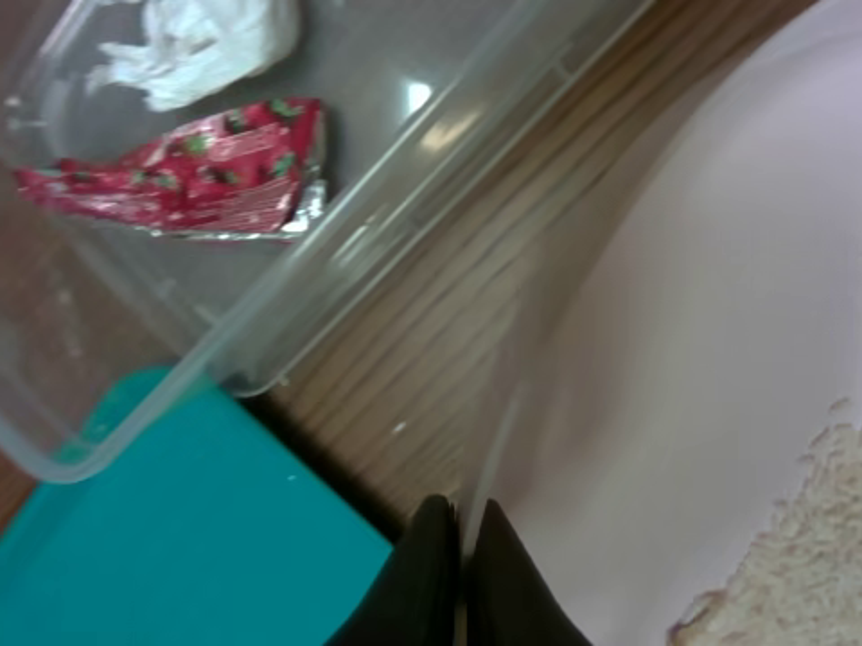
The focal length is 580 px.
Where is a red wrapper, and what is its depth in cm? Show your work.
Location: (209, 182)
Edge pixels: (166, 134), (195, 236)
Apparent span = √((195 - 166)² + (236 - 134)²) = 106 px
True span ≈ 4.4 cm
Distance = focal length · true span / apparent span = 580 · 4.4 / 106 = 24.1 cm
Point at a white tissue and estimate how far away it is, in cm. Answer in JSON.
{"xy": [214, 38], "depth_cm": 21.8}
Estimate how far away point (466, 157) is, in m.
0.237
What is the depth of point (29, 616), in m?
0.326
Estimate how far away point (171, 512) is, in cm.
29.5
